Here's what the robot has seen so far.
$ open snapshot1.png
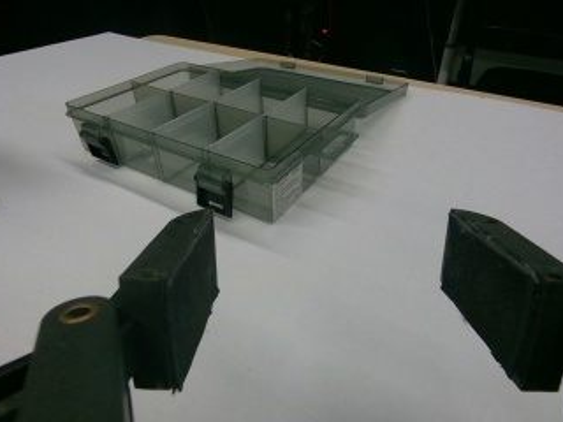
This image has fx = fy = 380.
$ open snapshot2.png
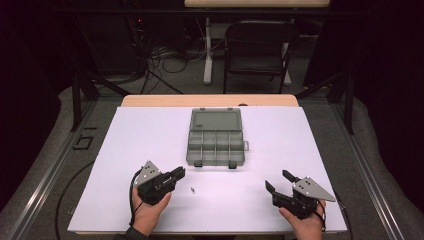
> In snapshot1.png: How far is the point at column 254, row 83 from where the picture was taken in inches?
13.3 inches
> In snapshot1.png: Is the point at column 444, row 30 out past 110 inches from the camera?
nope
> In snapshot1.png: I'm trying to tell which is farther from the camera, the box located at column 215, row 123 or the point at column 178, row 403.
the box located at column 215, row 123
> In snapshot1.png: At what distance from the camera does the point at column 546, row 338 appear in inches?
2.6 inches
